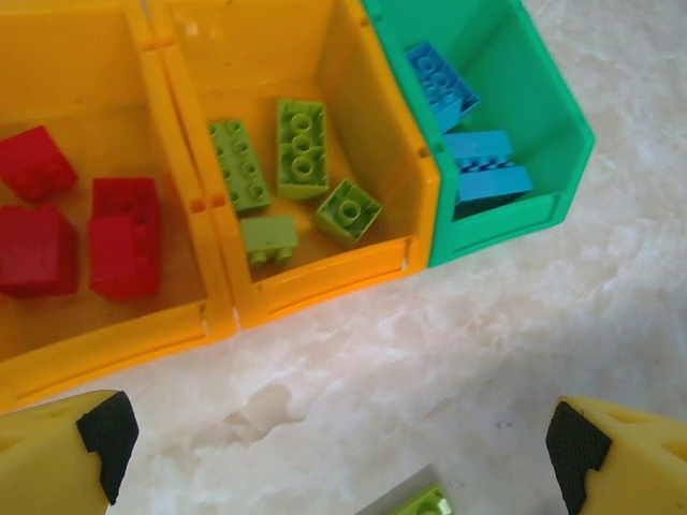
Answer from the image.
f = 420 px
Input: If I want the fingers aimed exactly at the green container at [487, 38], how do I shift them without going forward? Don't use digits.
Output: right: eleven centimetres and up: eight centimetres
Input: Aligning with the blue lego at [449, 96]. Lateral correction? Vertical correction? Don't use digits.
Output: right: seven centimetres and up: five centimetres
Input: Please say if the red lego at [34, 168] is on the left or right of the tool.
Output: left
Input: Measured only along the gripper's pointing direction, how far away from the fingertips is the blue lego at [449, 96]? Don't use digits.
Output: twenty-three centimetres
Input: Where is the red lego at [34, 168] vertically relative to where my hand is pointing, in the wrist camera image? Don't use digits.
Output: up: two centimetres
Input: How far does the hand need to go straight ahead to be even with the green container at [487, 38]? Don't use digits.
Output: twenty-eight centimetres
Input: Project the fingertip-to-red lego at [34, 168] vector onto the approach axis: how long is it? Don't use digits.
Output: fifteen centimetres
